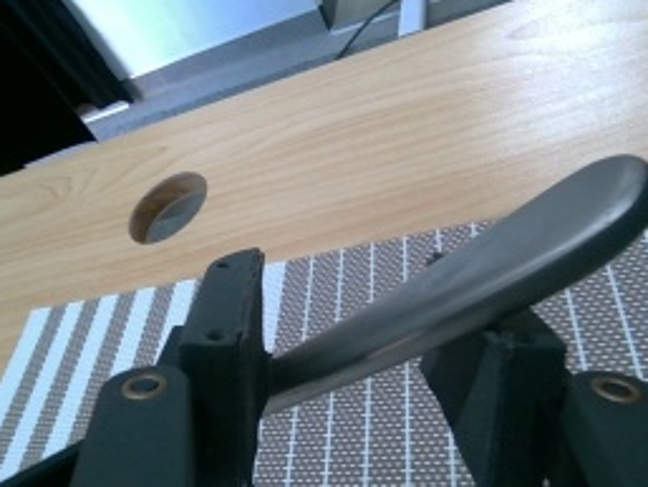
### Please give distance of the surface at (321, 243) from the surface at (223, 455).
15.3 centimeters.

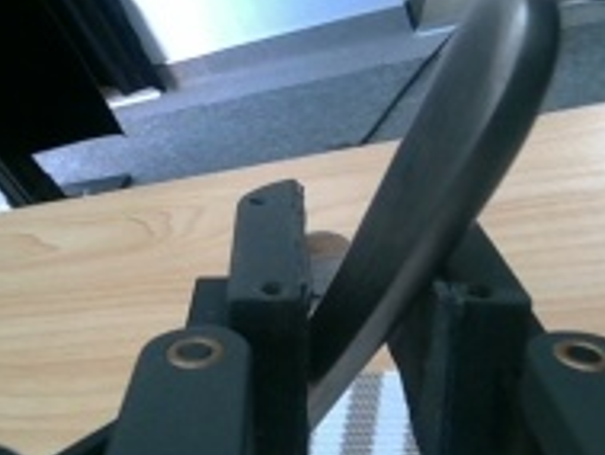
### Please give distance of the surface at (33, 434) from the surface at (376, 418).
16.0 centimeters.

